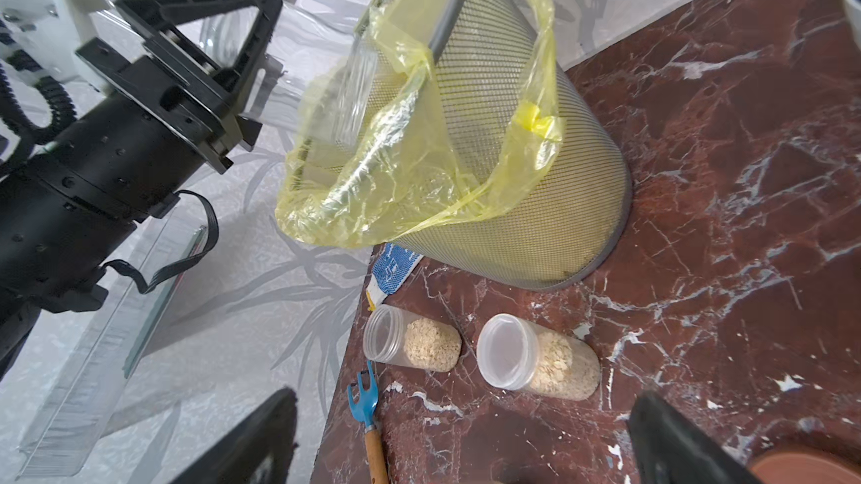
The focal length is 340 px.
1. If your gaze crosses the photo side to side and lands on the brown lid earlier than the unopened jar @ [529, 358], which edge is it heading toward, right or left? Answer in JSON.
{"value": "left"}
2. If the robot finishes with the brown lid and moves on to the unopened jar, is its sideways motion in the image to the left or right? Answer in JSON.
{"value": "left"}
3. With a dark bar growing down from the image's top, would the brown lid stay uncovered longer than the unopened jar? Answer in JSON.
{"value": "yes"}
